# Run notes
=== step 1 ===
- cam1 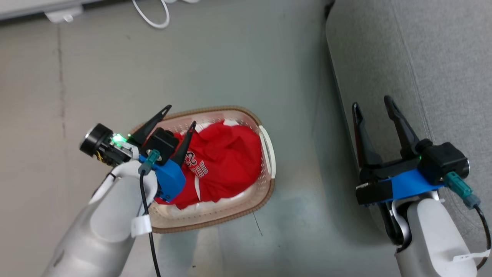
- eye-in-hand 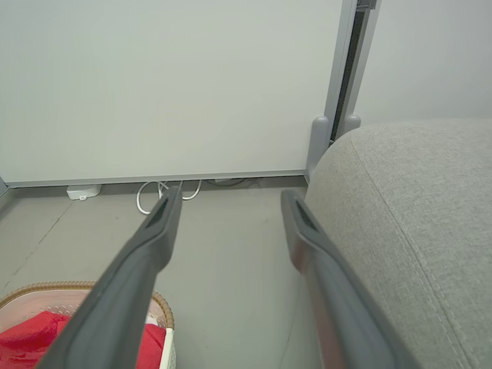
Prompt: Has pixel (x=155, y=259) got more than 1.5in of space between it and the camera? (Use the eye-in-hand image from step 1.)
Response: yes

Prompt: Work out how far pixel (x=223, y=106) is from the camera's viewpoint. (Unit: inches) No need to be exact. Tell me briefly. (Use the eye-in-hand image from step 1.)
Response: Approximately 24in.

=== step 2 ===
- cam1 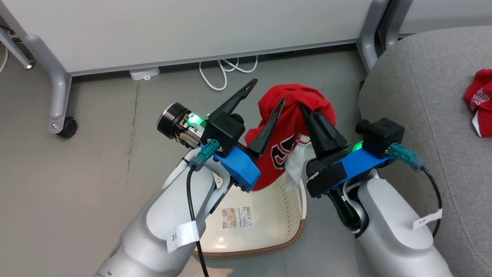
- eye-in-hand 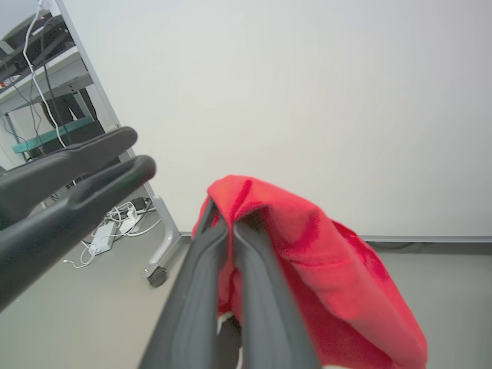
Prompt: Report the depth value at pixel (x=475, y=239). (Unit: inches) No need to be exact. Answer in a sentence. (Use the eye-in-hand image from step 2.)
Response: I'd estimate 23in.

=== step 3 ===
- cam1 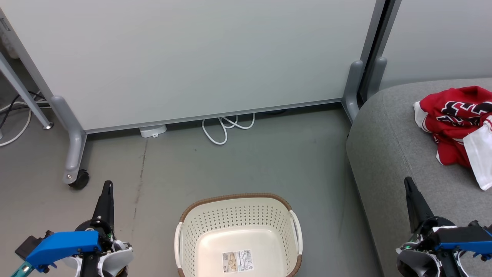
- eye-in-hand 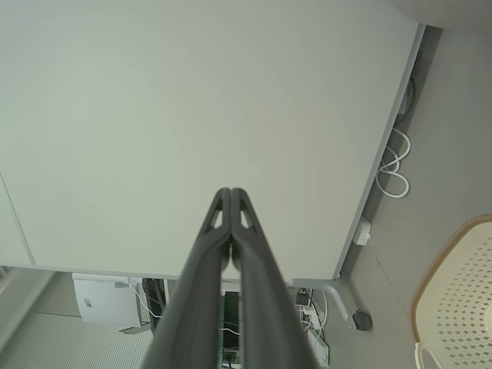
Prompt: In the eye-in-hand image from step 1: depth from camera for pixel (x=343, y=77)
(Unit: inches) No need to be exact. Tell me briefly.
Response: Somewhere near 23in.

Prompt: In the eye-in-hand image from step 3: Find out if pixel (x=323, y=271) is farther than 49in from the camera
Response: no

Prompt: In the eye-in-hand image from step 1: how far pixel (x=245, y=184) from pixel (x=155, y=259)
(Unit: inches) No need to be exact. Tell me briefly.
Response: roughly 29in

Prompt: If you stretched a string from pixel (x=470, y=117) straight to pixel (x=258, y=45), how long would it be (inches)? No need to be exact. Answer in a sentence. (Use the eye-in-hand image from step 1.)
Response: It comes to 23in.

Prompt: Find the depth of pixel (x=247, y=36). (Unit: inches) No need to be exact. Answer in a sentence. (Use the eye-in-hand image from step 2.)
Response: The depth is 21in.

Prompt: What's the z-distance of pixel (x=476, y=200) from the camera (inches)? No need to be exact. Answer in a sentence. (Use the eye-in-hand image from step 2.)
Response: The depth is 22in.

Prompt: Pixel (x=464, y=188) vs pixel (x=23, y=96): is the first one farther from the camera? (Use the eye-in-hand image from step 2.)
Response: no

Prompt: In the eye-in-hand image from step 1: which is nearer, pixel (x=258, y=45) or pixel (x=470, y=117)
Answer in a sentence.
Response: Pixel (x=258, y=45) is closer.

